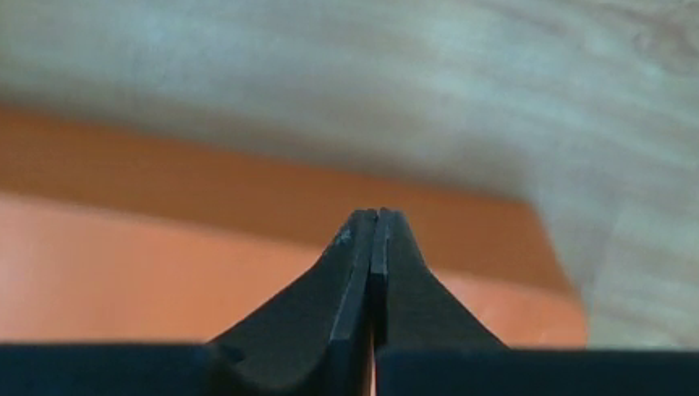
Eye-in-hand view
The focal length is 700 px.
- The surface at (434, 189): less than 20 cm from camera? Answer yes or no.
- No.
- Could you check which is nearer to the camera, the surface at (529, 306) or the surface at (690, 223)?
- Of the surface at (529, 306) and the surface at (690, 223), nearest the camera position is the surface at (529, 306).
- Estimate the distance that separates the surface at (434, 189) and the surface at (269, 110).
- From the surface at (434, 189) to the surface at (269, 110) it is 6.7 cm.
